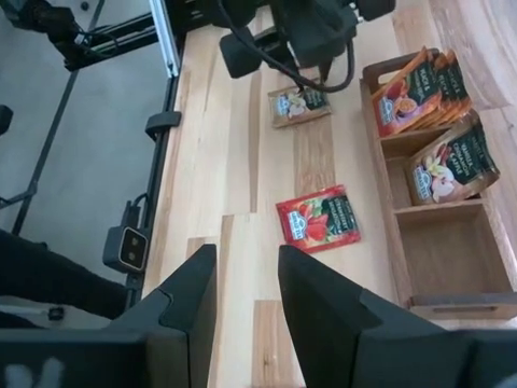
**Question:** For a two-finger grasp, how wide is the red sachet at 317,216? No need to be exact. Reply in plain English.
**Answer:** The red sachet at 317,216: about 7 centimetres.

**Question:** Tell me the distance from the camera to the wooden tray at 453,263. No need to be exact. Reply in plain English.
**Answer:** Somewhere near 30 centimetres.

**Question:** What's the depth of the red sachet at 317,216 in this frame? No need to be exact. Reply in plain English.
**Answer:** The red sachet at 317,216 sits about 37 centimetres away.

